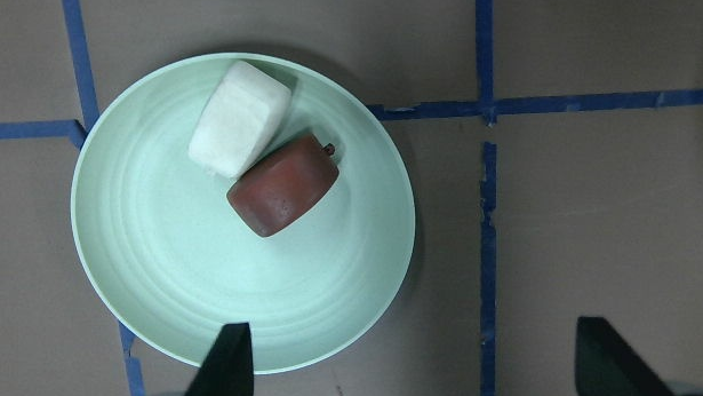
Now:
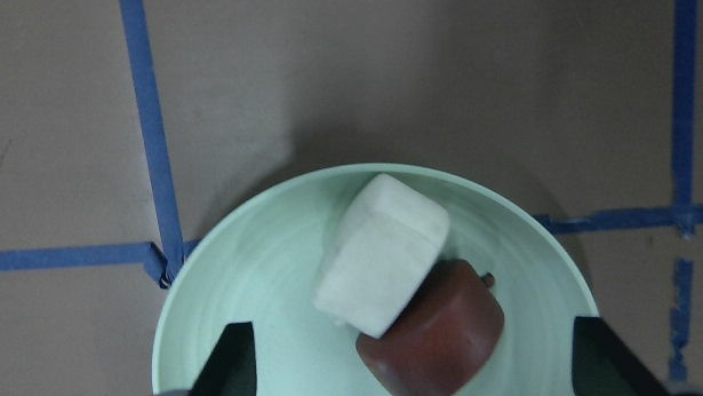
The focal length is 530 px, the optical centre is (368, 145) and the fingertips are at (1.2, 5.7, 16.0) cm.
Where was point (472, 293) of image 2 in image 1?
[309, 151]
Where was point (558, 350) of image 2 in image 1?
[386, 205]
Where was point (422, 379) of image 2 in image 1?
[267, 209]
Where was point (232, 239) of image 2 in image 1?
[134, 113]
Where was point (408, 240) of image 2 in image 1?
[250, 102]
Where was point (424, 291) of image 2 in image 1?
[275, 151]
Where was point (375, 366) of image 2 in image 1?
[236, 204]
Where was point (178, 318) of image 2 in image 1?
[92, 171]
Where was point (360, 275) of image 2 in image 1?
[218, 130]
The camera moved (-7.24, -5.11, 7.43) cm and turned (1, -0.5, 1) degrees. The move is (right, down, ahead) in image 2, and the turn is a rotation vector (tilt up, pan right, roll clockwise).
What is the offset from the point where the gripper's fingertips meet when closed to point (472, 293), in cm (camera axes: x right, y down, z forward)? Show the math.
Match in image 1: (309, 151)
Lens distortion: small
With the camera's turn undone = (309, 151) rotated by (-1, 0.5, -1) degrees = (314, 161)
Parallax in x = 314 - 472 = -158 px
Pixels from centre = 314 - 368 = -54 px
Depth = (focal length × move right - pixels from centre × move ahead) / parallax = (530 × (-7.24) - (-54) × 7.43) / (-158) = (-3837.2 - (-401.22)) / (-158) = -3435.98 / (-158) = 21.7 cm
Right of the camera = (x - centre x) × depth / focal length = (472 - 368) × 21.7 / 530 = 4.3 cm
Down from the camera = (y - centre y) × depth / focal length = (293 - 145) × 21.7 / 530 = 6.1 cm
From the fingertips = (right, down, depth) - fingertips = (4.3, 6.1, 21.7) - (1.2, 5.7, 16.0) = (3.1, 0.4, 5.7) cm
Would closing now pinch that exact spot? no
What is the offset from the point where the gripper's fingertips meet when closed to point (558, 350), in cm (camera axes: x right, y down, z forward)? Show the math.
Match in image 1: (386, 205)
Lens distortion: small
With the camera's turn undone = (386, 205) rotated by (-1, 0.5, -1) degrees = (392, 214)
Parallax in x = 392 - 558 = -166 px
Pixels from centre = 392 - 368 = 24 px
Depth = (focal length × move right - pixels from centre × move ahead) / parallax = (530 × (-7.24) - 24 × 7.43) / (-166) = (-3837.2 - 178.32) / (-166) = -4015.52 / (-166) = 24.2 cm
Right of the camera = (x - centre x) × depth / focal length = (558 - 368) × 24.2 / 530 = 8.7 cm
Down from the camera = (y - centre y) × depth / focal length = (350 - 145) × 24.2 / 530 = 9.4 cm
From the fingertips = (right, down, depth) - fingertips = (8.7, 9.4, 24.2) - (1.2, 5.7, 16.0) = (7.5, 3.7, 8.2) cm
Would closing now pinch that exact spot? no
